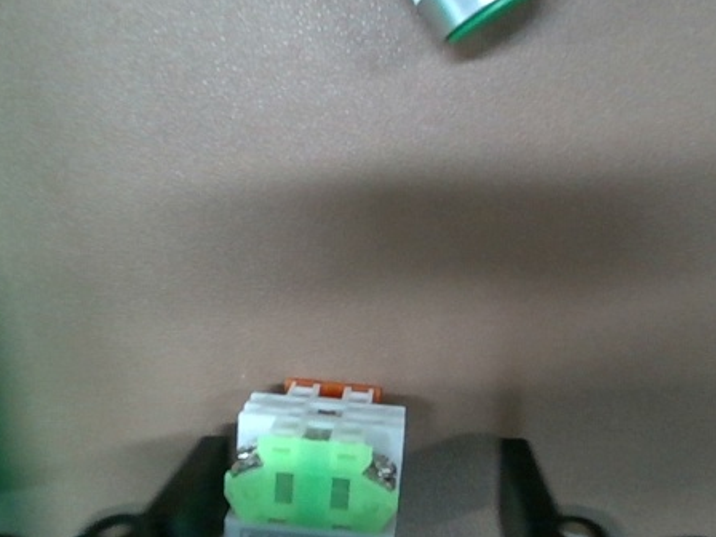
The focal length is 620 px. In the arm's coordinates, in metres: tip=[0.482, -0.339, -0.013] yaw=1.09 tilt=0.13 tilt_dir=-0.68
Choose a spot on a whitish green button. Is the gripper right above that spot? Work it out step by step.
Whitish green button: pixel (310, 502)
Spot straight below the gripper: (364, 464)
Gap right in the image ≈ -0.007 m
Gap up in the image ≈ 0.012 m (as if seen from straight overhead; perspective puts the point's pixel below the landing spot)
Image right, in the arm's axes = (cos(yaw), sin(yaw)) = (cos(1.09), sin(1.09)) = (0.462, 0.887)
Image up, in the arm's axes = (-sin(yaw), cos(yaw)) = (-0.887, 0.462)
Move = gap right × image right + gap up × image up = -0.007 × (0.462, 0.887) + 0.012 × (-0.887, 0.462) = (-0.014, -0.001) m
Target = tip + move = (0.482, -0.339) + (-0.014, -0.001) = (0.468, -0.340) m
Length of the move = √((-0.014)² + (-0.001)²) = 0.014 m
Lined up (within 0.02 m)? 0.014 < 0.02, so yes
